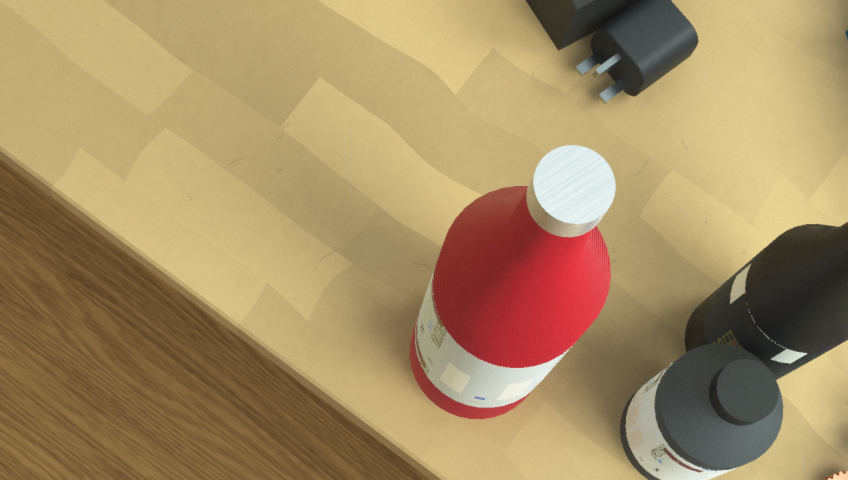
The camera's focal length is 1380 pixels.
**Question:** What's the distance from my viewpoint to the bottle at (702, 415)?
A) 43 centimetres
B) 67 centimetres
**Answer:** B) 67 centimetres

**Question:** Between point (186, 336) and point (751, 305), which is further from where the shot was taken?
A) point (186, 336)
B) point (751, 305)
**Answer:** A) point (186, 336)

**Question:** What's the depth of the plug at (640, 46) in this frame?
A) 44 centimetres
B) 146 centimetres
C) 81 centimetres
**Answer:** C) 81 centimetres

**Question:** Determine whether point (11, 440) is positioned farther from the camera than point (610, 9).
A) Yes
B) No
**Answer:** A) Yes

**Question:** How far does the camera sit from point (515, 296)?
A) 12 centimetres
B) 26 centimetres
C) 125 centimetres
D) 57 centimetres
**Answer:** D) 57 centimetres

